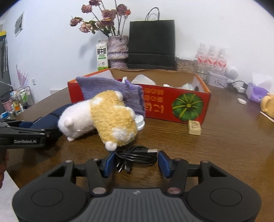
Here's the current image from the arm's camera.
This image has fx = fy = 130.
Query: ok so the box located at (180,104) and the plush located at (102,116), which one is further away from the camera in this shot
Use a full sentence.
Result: Of the two, the box located at (180,104) and the plush located at (102,116), the farther is the box.
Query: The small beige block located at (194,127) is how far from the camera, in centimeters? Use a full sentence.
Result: The small beige block located at (194,127) sits 21.6 cm from the camera.
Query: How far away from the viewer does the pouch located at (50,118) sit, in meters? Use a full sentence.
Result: The distance from the camera to the pouch located at (50,118) is 0.212 m.
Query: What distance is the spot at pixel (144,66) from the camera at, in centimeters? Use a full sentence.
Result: The camera is separated from the spot at pixel (144,66) by 64.5 cm.
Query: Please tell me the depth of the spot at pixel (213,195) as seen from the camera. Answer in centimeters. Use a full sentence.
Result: From the lens, the spot at pixel (213,195) is about 4.7 cm away.
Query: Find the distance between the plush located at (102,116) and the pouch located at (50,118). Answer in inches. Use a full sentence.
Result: The straight-line distance between the plush located at (102,116) and the pouch located at (50,118) is 5.3 in.
